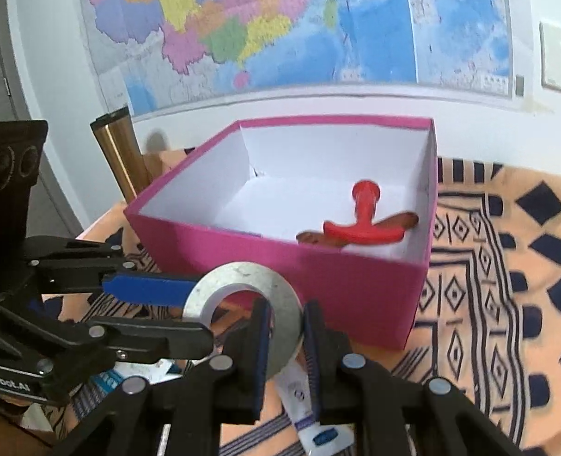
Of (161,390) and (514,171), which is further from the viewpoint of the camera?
(514,171)

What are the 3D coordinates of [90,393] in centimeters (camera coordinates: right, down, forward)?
(-19.8, 16.8, 20.7)

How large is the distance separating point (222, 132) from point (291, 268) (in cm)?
28.1

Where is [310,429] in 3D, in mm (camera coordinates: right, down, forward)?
(20, 137, 158)

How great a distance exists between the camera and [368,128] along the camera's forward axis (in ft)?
1.10

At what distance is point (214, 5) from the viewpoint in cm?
35.1

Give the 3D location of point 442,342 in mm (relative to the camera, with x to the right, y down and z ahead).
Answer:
(133, 93, 191)

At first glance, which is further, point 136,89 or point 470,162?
point 136,89

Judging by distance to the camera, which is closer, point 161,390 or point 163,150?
point 161,390

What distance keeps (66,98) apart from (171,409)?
1137 mm

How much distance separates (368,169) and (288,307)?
0.30m

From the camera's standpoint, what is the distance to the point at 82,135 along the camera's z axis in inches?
32.08

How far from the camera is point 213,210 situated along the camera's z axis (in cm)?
41.0

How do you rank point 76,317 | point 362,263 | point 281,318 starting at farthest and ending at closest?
point 76,317
point 362,263
point 281,318

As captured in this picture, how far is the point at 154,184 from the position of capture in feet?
1.01

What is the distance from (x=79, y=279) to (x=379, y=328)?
0.20m

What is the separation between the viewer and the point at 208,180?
0.39 meters

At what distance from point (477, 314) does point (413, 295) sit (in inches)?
4.06

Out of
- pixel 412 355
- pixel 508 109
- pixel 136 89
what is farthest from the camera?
pixel 136 89

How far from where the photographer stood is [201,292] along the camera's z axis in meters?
0.13

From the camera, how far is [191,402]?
0.06m

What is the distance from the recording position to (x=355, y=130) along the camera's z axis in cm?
34.6

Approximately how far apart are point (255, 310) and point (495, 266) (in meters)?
0.27
